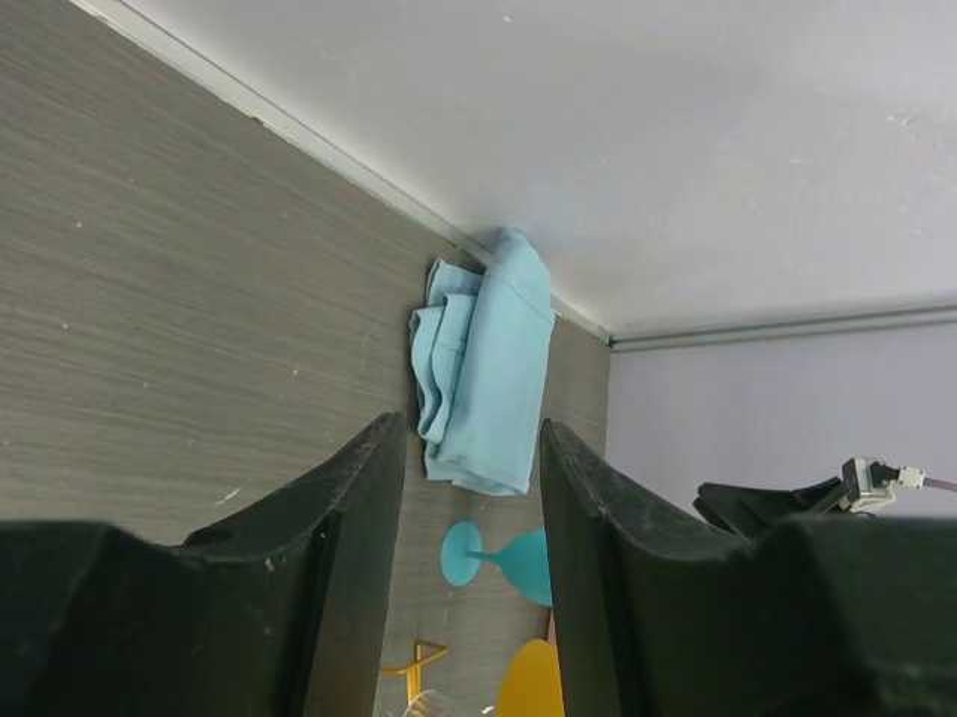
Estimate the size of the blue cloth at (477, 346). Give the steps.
True size ≈ 26.0 cm
Edges: (458, 484), (489, 268)
Size in pixels = √((489 − 458)² + (484 − 268)²) = 218 px
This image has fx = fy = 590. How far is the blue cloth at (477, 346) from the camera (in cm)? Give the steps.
Depth = focal length × true size / size in pixels = 590 × 26.0 / 218 = 70.4 cm
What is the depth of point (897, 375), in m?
0.84
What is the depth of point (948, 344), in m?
0.81
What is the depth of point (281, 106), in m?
0.56
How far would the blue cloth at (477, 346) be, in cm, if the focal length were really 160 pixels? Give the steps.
Depth = focal length × true size / size in pixels = 160 × 26.0 / 218 = 19.1 cm
